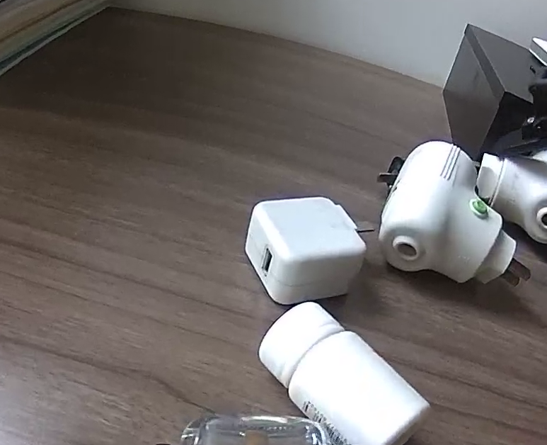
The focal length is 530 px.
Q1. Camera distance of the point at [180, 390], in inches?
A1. Approximately 7.1 in

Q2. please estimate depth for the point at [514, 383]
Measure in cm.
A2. Approximately 21.4 cm

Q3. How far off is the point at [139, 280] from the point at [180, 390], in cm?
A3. Approximately 5.8 cm

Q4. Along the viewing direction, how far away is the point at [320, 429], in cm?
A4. Approximately 13.5 cm

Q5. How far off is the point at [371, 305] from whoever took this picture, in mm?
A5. Approximately 234 mm

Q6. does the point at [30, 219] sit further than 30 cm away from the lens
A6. No

